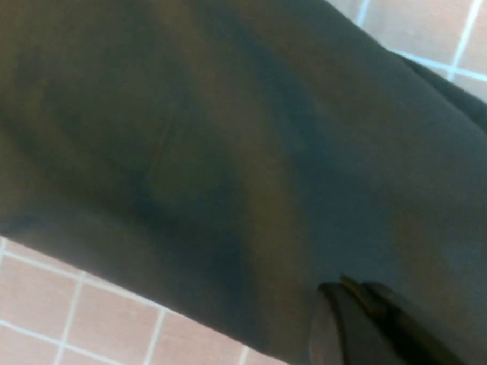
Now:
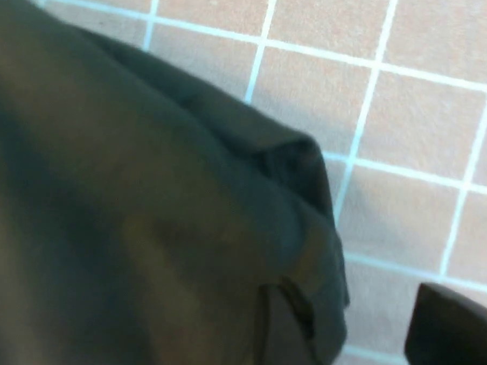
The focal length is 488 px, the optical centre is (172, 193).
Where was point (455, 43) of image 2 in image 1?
out of view
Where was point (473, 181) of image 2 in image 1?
out of view
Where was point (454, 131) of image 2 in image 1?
out of view
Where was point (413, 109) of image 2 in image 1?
out of view
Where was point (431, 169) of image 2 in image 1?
out of view
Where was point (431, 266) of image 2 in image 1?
out of view
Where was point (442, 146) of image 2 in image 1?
out of view
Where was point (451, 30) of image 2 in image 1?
out of view
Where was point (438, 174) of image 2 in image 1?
out of view
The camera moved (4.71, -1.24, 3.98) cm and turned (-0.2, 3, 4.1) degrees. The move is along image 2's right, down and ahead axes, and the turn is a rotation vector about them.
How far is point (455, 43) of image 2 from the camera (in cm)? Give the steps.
Match in image 1: out of view, so can't triangulate
Depth ≈ 20.0 cm
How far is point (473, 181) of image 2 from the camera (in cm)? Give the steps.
Match in image 1: out of view, so can't triangulate
Depth ≈ 20.4 cm
